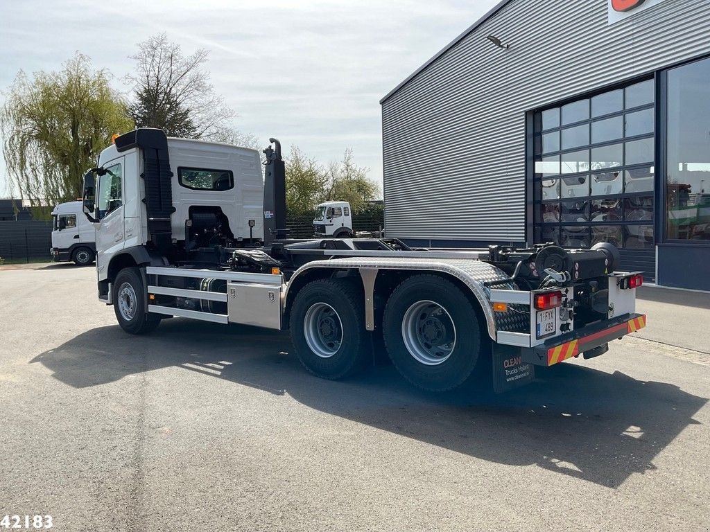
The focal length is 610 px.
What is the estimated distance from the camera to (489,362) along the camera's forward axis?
5.30 metres

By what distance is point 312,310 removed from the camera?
6.55 metres

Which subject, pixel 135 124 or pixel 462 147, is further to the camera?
pixel 135 124

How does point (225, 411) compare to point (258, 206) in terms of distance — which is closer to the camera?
point (225, 411)

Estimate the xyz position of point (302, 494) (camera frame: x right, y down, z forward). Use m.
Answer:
(-0.31, 1.38, 3.66)

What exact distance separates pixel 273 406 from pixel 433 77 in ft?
64.1

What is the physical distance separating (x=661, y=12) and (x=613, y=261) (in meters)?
9.80

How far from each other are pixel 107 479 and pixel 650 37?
45.8ft

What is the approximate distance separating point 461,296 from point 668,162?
33.1ft

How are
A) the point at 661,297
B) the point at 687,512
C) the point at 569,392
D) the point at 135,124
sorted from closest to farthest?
the point at 687,512, the point at 569,392, the point at 661,297, the point at 135,124

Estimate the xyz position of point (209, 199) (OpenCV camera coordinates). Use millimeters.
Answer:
(-2353, -1067, 9820)

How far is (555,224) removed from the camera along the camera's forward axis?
17.0 metres

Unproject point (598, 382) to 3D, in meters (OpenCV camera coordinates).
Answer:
(2.47, 1.18, 6.17)

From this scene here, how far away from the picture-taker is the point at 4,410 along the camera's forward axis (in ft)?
18.0

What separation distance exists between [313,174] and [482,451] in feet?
134

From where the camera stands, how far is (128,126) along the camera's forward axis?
3325cm

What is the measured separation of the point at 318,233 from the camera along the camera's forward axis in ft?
114

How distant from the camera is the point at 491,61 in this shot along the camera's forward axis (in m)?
19.5

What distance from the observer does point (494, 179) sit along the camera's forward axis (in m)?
19.4

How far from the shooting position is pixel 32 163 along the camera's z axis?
104 ft

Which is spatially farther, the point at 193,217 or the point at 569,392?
the point at 193,217

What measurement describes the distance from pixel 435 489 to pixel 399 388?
7.66 ft

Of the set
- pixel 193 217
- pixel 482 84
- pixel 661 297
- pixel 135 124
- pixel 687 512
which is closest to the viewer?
pixel 687 512
